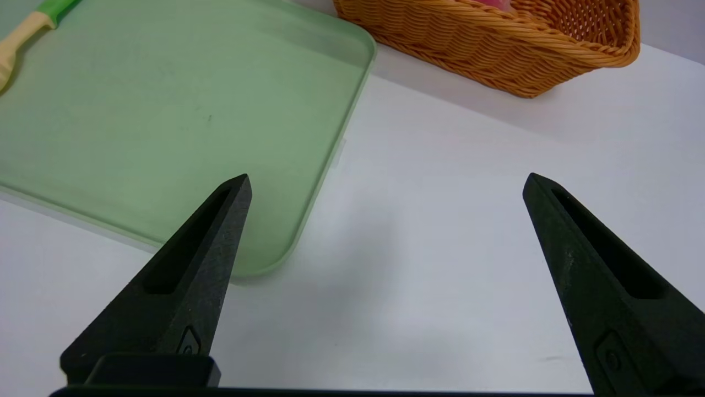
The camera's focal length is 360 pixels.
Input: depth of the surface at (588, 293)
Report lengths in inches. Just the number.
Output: 3
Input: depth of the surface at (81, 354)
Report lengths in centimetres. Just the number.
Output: 6
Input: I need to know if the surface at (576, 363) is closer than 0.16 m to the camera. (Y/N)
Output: N
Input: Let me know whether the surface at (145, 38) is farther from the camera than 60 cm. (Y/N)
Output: N
